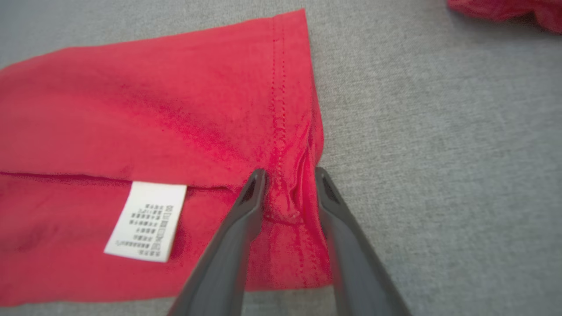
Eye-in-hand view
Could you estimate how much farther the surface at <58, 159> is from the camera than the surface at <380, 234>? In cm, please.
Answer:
Estimated 2.7cm.
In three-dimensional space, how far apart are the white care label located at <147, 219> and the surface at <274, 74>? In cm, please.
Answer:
Close to 9.3cm.
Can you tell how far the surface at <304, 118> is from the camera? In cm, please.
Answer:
About 10.5cm.
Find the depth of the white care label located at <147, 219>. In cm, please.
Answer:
Looks like 9.9cm.
